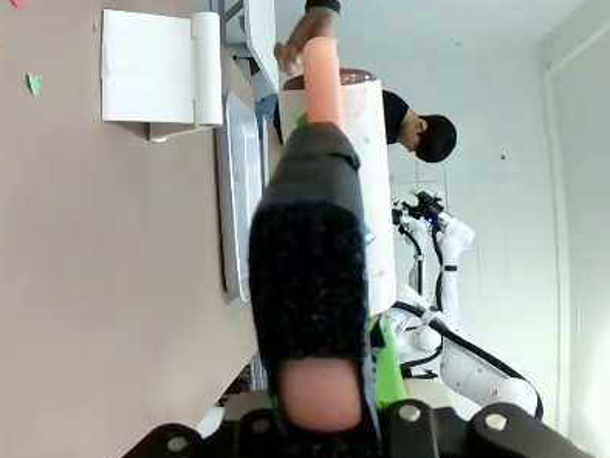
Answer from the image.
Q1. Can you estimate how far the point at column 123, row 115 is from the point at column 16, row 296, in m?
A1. 0.204 m

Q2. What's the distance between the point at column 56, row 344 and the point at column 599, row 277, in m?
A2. 3.722 m

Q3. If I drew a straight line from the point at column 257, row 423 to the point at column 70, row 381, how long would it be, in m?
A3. 0.320 m

